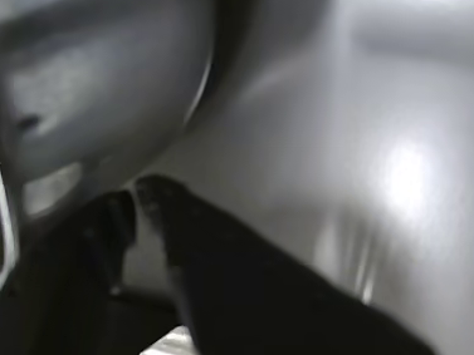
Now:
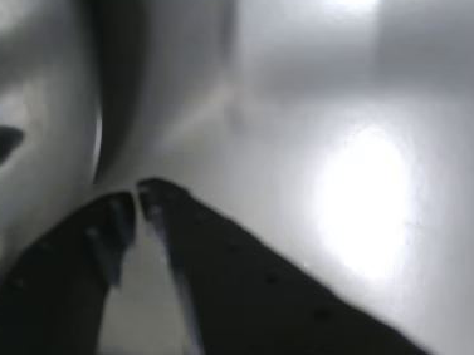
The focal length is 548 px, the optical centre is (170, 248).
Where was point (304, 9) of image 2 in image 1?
out of view
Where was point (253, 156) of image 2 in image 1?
[333, 102]
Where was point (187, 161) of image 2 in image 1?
[274, 105]
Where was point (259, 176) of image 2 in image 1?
[336, 120]
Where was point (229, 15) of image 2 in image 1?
out of view
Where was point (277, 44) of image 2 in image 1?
[361, 9]
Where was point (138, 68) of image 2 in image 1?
[240, 22]
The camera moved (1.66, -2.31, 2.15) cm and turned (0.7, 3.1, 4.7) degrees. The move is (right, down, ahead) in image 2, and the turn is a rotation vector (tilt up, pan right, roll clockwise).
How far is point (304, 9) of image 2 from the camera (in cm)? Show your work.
In image 1: out of view, so can't triangulate
Depth ≈ 10.4 cm
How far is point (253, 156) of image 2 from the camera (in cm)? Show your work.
In image 1: (333, 102)
Lens distortion: too large to triangulate
Depth ≈ 14.1 cm
